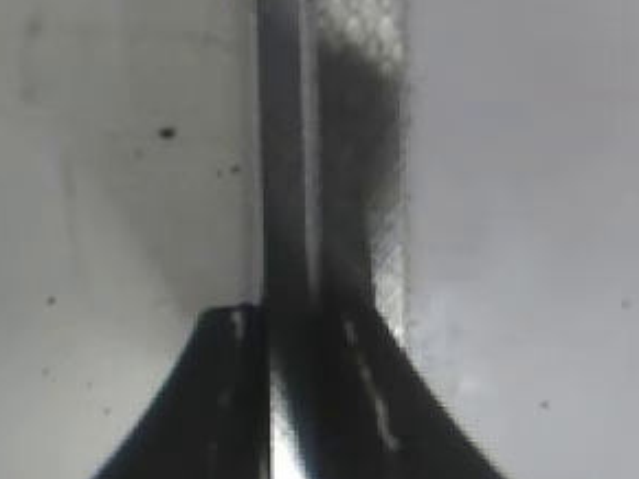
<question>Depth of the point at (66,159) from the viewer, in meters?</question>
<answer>0.116 meters</answer>
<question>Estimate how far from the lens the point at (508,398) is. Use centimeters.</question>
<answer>12.7 centimeters</answer>
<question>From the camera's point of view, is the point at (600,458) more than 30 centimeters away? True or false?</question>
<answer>false</answer>
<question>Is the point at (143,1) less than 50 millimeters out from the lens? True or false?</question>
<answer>false</answer>
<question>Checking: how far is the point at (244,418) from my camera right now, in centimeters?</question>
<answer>9.8 centimeters</answer>
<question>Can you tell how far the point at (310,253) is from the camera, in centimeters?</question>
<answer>11.4 centimeters</answer>
